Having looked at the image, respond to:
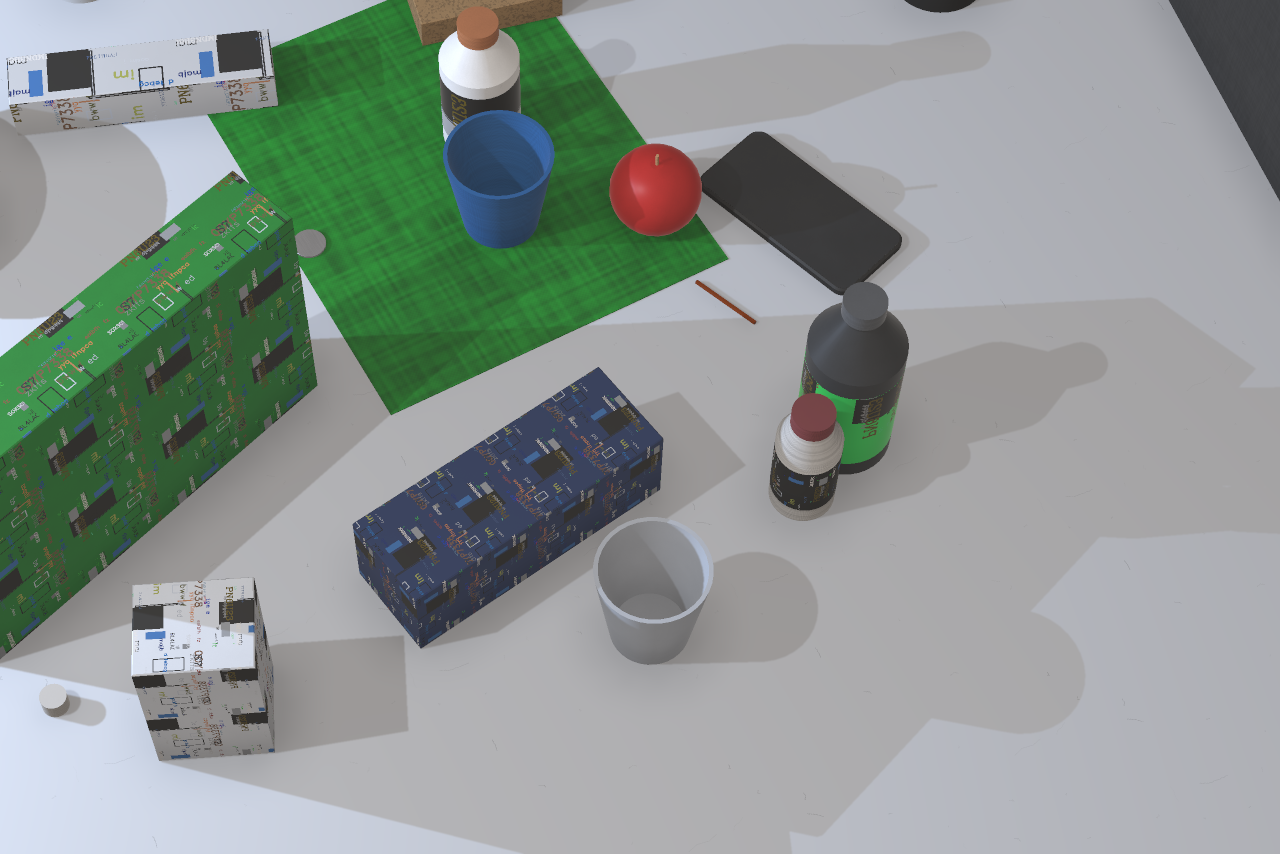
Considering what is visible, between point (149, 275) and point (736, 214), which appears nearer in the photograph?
point (149, 275)

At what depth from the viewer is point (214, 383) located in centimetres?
171.9

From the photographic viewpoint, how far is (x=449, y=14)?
78.10 inches

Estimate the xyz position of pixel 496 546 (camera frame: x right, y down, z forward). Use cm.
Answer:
(-9.4, 7.8, 169.6)

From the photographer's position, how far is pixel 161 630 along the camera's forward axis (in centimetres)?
159.4

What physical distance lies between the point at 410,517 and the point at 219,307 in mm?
186

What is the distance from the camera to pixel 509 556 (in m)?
1.719

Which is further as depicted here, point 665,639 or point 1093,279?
point 1093,279

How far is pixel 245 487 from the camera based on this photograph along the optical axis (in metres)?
1.795

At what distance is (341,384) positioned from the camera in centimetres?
184.1

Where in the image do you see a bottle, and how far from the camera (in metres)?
[478, 69], 1.863 metres

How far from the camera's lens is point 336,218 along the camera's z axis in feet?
6.281

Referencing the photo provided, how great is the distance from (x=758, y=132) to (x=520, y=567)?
1.373 ft

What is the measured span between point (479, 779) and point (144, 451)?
1.010 ft

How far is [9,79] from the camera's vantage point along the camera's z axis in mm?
1925

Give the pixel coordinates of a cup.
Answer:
(499, 170)

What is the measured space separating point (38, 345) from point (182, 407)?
0.126m

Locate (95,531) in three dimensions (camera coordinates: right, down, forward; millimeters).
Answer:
(-361, 69, 1716)

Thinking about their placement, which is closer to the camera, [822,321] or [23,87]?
[822,321]
